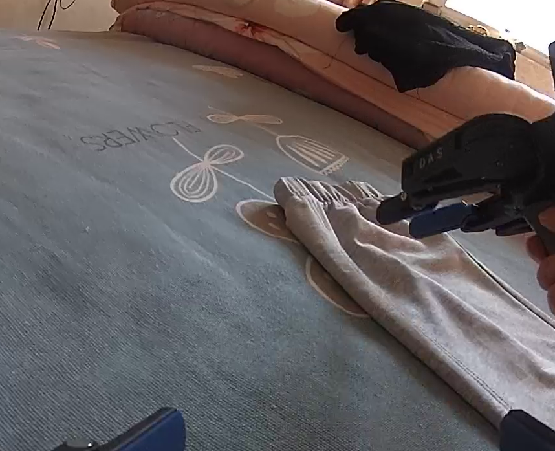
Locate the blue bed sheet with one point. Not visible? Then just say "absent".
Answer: (25, 252)
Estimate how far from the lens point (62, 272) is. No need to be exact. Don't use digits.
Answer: nine inches
